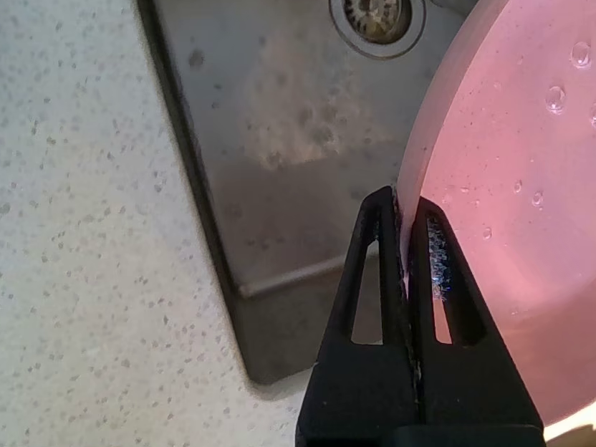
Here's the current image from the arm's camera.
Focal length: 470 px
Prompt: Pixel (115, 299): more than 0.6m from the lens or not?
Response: no

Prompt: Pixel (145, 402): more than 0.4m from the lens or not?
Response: no

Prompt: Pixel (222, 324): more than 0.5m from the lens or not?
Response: no

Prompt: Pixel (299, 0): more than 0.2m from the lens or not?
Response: yes

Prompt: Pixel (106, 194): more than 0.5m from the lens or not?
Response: no

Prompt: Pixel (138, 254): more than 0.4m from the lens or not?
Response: no

